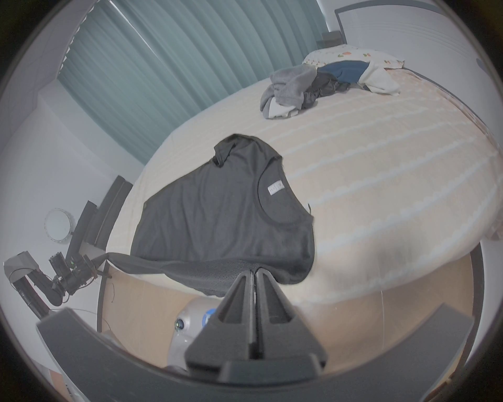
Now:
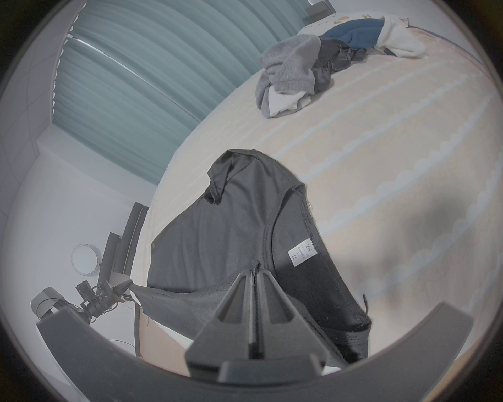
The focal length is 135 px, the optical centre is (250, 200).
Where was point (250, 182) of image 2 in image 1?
[247, 154]
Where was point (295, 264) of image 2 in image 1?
[271, 193]
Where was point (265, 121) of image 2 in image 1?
[264, 120]
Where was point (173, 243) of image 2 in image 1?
[172, 198]
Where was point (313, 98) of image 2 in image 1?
[299, 111]
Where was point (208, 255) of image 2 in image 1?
[209, 198]
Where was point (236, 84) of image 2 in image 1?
[243, 85]
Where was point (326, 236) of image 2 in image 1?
[290, 180]
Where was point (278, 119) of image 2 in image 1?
[273, 121]
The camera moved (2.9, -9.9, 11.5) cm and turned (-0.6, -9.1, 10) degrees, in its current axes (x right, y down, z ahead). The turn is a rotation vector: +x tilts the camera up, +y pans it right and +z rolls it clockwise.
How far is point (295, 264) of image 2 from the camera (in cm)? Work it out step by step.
Match in image 1: (271, 193)
Lens distortion: too large to triangulate
Estimated depth ≈ 14.0 cm
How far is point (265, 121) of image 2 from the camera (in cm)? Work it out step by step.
Match in image 1: (264, 120)
Lens distortion: too large to triangulate
Estimated depth ≈ 32.2 cm
